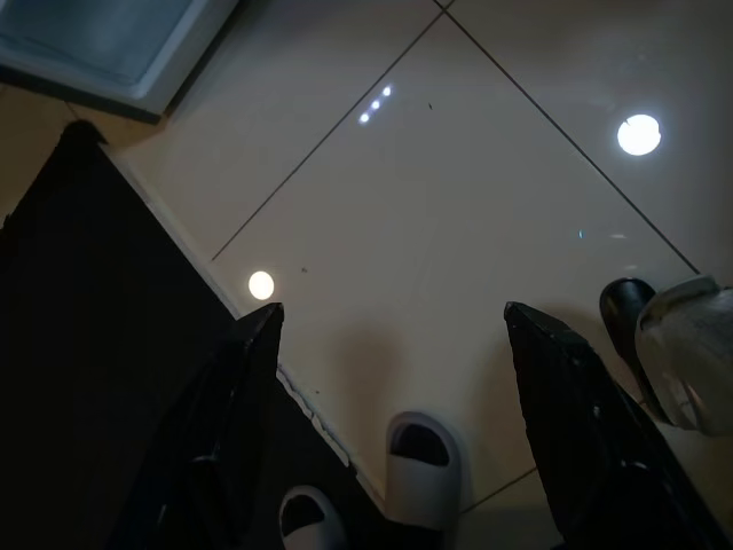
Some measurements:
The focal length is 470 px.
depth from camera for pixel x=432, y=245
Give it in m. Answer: 0.633
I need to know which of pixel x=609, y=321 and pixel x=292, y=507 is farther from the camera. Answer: pixel x=292, y=507
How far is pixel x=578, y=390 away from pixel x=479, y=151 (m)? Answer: 0.567
